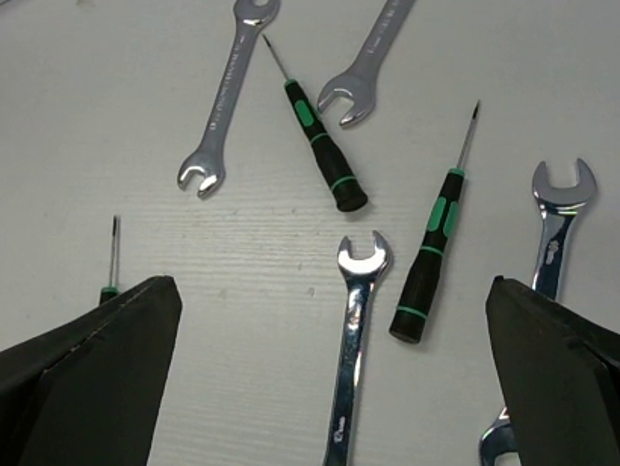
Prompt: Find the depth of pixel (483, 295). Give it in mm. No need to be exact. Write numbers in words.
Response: Three hundred five millimetres

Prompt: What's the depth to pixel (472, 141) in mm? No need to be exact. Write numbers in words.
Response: Three hundred thirty-three millimetres

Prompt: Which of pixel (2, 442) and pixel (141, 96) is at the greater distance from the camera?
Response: Pixel (141, 96)

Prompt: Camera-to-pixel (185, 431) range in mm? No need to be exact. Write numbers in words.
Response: Three hundred twenty-four millimetres

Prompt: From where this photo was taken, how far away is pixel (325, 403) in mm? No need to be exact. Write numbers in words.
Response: Three hundred nine millimetres

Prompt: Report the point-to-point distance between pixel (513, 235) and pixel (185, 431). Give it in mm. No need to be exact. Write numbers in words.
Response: Two hundred three millimetres

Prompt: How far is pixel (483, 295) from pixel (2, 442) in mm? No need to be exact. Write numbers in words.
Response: Two hundred sixty-two millimetres

